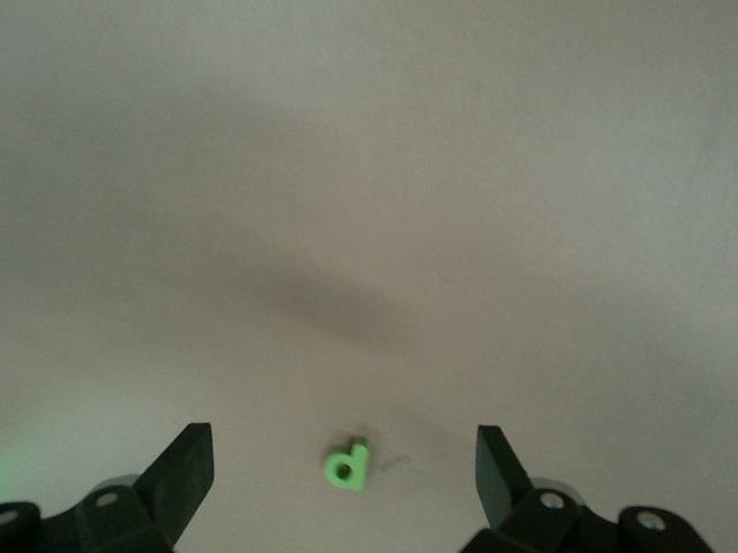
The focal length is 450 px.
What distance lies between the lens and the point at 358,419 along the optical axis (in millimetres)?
265

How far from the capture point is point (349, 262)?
24.1cm

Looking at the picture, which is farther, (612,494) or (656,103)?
(612,494)

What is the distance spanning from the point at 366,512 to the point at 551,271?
0.187 m

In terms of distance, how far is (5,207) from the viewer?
26.4 cm

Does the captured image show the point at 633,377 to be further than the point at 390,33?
Yes

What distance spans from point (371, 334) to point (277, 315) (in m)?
0.055

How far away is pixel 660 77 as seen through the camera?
19.8cm

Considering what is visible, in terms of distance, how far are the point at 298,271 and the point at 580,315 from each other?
151 mm

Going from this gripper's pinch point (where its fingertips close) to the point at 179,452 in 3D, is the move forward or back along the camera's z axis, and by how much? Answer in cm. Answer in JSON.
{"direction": "back", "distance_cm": 3.6}

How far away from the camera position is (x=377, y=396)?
260 millimetres

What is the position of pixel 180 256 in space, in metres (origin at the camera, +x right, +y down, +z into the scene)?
(-0.110, -0.014, 0.255)

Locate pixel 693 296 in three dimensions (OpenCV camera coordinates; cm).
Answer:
(15.9, 0.8, 22.0)

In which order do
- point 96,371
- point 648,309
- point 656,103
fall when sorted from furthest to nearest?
1. point 96,371
2. point 648,309
3. point 656,103

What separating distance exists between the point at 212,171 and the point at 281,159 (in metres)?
0.039

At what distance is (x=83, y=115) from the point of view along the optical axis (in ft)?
0.792

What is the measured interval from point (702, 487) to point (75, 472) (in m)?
0.396

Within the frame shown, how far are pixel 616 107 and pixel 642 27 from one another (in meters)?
0.034

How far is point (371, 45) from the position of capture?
0.693 feet

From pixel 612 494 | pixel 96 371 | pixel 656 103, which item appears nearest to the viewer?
pixel 656 103

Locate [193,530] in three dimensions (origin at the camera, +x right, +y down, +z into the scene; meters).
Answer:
(-0.125, 0.173, 0.308)

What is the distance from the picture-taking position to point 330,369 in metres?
0.259

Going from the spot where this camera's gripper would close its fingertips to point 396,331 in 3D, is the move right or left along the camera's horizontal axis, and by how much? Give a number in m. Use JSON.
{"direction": "right", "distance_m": 0.023}

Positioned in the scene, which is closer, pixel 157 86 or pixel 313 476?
pixel 157 86

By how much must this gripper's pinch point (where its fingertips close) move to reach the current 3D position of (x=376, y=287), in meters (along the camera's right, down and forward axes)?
(0.012, -0.059, 0.078)

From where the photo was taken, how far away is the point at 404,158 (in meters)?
0.223

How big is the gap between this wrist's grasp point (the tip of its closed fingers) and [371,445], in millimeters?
111
